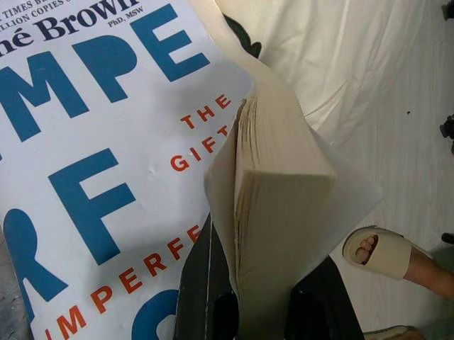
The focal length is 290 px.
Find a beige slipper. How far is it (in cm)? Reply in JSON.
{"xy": [388, 260], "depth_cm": 66.1}
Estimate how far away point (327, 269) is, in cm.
6.6
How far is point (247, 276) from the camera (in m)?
0.06
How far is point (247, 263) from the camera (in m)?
0.06
